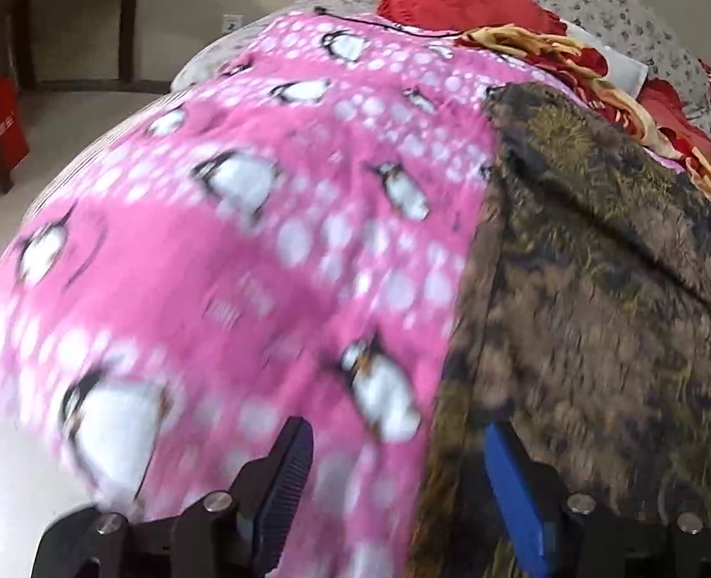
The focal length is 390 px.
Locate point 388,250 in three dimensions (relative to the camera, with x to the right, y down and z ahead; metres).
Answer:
(0.018, -0.022, 0.219)

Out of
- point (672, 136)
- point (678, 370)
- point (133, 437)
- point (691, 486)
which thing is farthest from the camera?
point (672, 136)

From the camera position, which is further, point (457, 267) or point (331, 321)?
point (457, 267)

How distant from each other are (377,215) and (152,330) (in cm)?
14.5

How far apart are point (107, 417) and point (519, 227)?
0.269 m

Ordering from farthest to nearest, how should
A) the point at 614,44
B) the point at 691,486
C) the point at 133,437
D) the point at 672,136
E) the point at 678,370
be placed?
the point at 614,44 > the point at 672,136 > the point at 678,370 > the point at 691,486 > the point at 133,437

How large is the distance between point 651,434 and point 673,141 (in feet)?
2.143

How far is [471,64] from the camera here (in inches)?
15.26

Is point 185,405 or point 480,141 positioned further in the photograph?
point 480,141

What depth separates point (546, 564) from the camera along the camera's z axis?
0.054 m

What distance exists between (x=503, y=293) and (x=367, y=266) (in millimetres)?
80

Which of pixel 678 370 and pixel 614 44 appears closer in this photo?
pixel 678 370

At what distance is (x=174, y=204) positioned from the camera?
0.581 ft

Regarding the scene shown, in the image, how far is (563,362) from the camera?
7.93 inches

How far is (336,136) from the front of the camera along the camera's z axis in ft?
0.842

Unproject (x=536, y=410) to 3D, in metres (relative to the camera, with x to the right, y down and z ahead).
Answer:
(0.090, 0.060, 0.172)

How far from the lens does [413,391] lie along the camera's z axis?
0.171m

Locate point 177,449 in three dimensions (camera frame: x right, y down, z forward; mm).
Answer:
(-62, 52, 113)

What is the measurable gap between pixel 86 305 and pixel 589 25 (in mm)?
1191

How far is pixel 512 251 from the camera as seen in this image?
240 mm

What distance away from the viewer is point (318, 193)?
0.221m

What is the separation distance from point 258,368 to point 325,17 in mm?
433

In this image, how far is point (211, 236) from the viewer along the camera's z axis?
0.170 metres
